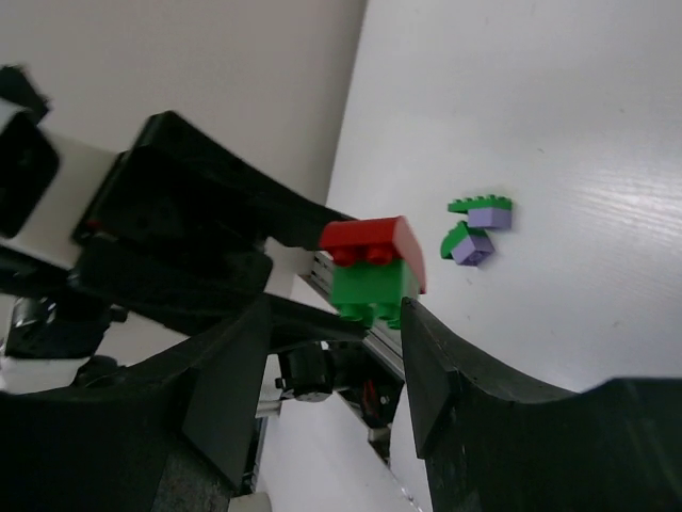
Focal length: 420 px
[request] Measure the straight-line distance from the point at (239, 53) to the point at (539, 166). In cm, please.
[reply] I get 54.5 cm.
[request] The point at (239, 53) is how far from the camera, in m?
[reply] I'd say 0.711 m.
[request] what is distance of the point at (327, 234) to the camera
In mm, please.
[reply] It's about 177 mm away.
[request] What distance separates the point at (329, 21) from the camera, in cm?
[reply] Estimated at 76.2 cm.
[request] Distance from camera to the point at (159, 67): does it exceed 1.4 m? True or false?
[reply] False.
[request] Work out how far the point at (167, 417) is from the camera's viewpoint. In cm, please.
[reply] The point at (167, 417) sits about 6.8 cm away.
